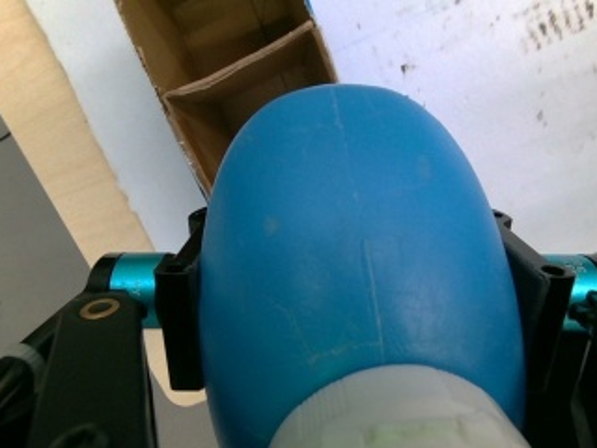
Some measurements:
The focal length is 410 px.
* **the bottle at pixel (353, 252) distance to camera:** 2.7 in.
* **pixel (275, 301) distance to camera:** 2.7 in.
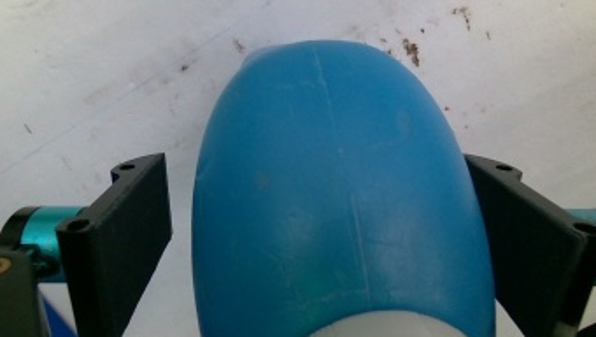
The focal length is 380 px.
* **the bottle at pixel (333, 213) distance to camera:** 2.7 in.
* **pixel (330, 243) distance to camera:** 2.6 in.
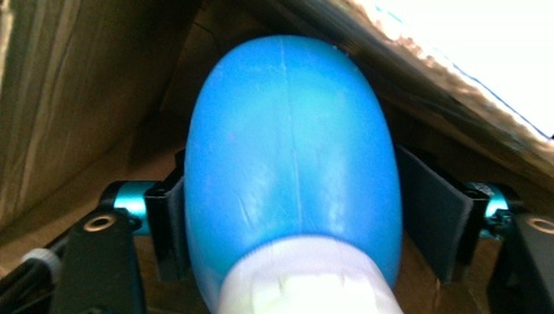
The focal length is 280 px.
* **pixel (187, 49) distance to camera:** 7.9 in.
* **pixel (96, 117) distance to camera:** 4.0 in.
